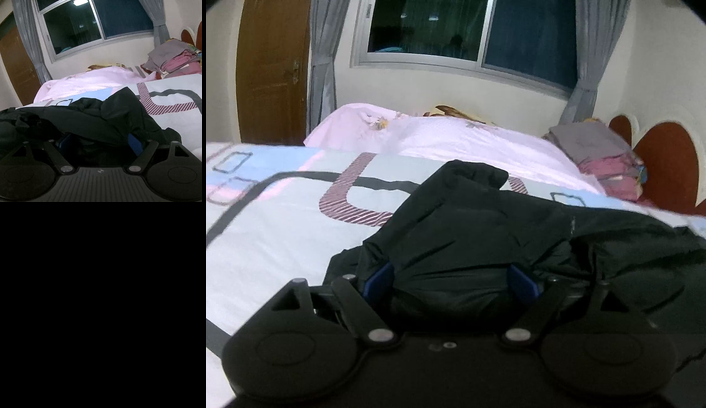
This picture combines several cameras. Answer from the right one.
[INFO] the pink blanket @ (456, 142) observed depth: 51.3 cm
[INFO] sensor-to-surface at (327, 44) distance: 102.5 cm
[INFO] the bed @ (284, 239) depth: 17.8 cm
